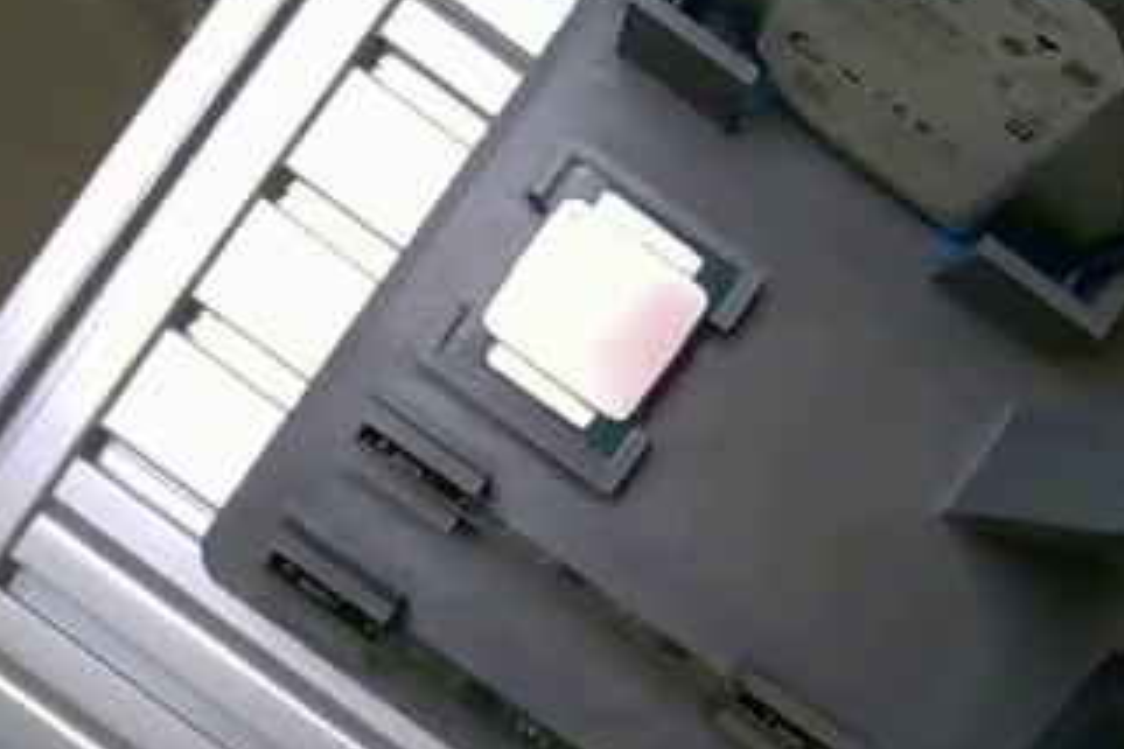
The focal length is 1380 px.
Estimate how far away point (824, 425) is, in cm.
33.5
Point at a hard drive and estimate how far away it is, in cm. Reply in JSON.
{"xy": [1076, 12], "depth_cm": 21.5}
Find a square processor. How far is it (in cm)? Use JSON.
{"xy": [593, 306], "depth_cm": 32.0}
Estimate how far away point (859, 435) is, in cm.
33.5
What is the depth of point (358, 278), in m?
0.342
